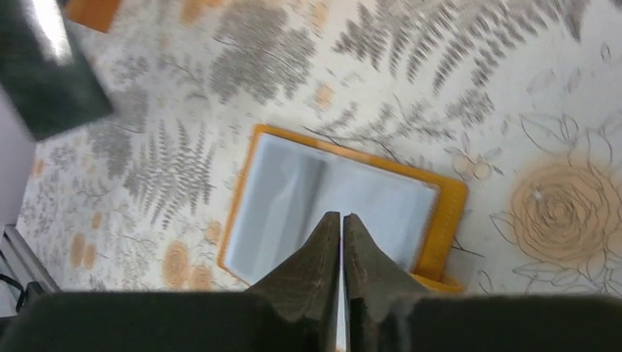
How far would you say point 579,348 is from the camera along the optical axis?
0.098 feet

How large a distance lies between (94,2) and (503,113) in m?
0.507

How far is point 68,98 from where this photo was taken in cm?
22.2

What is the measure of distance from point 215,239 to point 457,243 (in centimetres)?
19.0

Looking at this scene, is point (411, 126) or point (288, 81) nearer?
point (411, 126)

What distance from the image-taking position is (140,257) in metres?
0.395

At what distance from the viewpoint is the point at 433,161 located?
0.206m

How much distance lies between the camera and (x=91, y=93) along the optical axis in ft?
0.719

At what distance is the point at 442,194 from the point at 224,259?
6.64 inches

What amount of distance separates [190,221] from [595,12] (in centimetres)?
30.0

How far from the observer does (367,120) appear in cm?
23.9

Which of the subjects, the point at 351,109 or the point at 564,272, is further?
the point at 351,109

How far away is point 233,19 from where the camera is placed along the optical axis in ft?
1.150

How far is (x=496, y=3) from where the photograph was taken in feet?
0.639

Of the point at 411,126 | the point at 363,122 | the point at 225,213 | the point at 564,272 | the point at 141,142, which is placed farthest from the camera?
the point at 141,142

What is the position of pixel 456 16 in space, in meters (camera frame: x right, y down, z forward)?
(0.074, -0.081, 0.209)

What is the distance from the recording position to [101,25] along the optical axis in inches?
21.11

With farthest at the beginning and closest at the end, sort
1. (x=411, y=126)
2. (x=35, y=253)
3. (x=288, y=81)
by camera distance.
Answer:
1. (x=35, y=253)
2. (x=288, y=81)
3. (x=411, y=126)

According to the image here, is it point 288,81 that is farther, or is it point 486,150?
point 288,81

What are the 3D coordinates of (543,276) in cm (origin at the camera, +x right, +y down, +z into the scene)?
(9.3, 4.1, 16.4)

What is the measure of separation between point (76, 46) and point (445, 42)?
0.597 feet

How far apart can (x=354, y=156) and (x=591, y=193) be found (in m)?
0.119

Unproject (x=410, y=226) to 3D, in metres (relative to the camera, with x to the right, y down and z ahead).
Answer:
(0.048, 0.024, 0.203)
